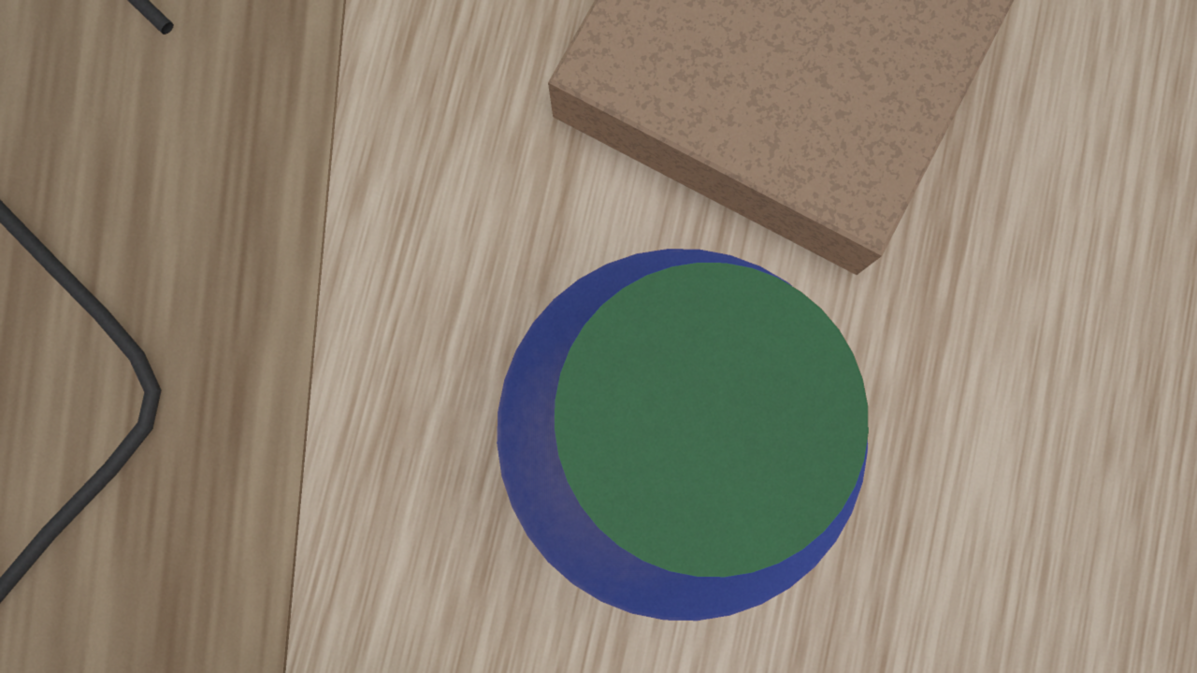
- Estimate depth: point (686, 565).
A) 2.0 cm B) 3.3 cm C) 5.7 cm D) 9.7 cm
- D)
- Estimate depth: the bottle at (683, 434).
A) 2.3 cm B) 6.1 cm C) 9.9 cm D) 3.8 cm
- C)
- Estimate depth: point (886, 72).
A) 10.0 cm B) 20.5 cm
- B)
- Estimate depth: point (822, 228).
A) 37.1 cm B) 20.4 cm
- B)
